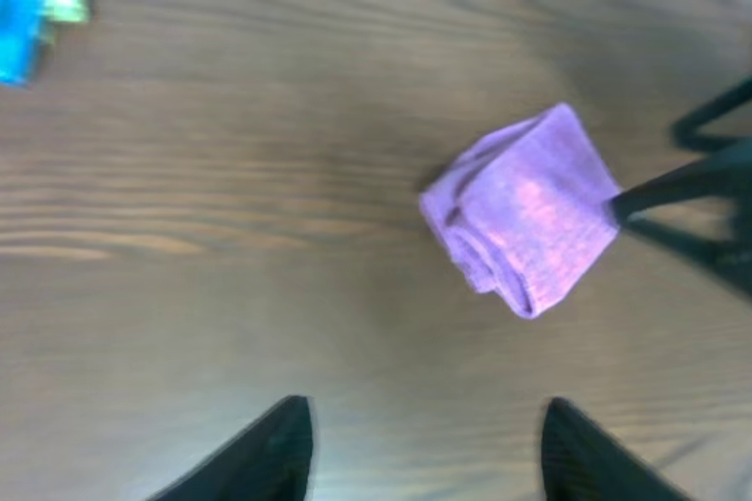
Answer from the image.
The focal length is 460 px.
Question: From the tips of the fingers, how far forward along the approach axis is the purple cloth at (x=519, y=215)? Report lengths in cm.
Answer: 24.8 cm more.

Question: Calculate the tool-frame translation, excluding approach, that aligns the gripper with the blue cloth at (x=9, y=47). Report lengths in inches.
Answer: To line the gripper up with the blue cloth at (x=9, y=47) in its own frame, it should move 11.4 in to the left and 2.5 in up.

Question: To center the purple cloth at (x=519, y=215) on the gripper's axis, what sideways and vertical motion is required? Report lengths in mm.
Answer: Move the gripper 71 mm to the right and 50 mm down.

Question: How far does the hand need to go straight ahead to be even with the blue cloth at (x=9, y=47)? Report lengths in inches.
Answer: 11.1 in ahead.

